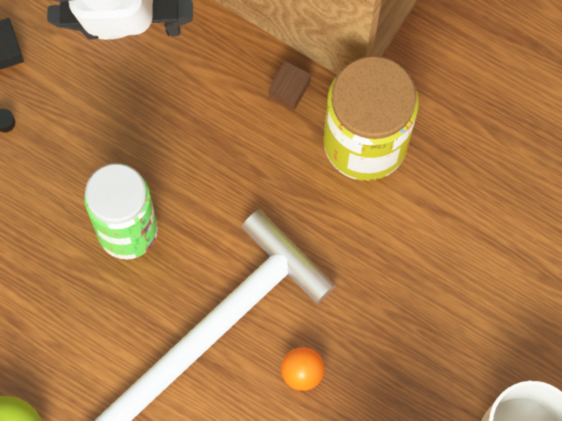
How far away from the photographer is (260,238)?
5.913ft

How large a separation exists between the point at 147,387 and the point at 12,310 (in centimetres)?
16.5

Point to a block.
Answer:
(289,85)

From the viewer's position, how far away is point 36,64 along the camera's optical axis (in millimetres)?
1872

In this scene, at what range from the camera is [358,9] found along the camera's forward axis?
5.469 ft

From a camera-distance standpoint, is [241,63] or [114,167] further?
[241,63]

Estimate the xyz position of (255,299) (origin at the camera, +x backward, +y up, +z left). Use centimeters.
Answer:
(-179.0, -9.0, 2.5)

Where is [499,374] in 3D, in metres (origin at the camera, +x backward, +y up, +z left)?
(-1.792, -0.166, -0.220)

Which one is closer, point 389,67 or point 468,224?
point 389,67

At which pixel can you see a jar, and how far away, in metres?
[370,117], 1.699 metres

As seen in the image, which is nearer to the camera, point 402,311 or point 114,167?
point 114,167

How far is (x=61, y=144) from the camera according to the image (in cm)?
185.0

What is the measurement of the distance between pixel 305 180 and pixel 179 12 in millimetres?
389

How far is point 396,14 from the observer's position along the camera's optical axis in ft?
6.144

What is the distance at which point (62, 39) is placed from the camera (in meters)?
1.879

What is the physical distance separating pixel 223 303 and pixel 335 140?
0.199 m

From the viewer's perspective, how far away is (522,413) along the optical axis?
177.8cm

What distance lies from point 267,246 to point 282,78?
17.9cm

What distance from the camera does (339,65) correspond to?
1.841 metres
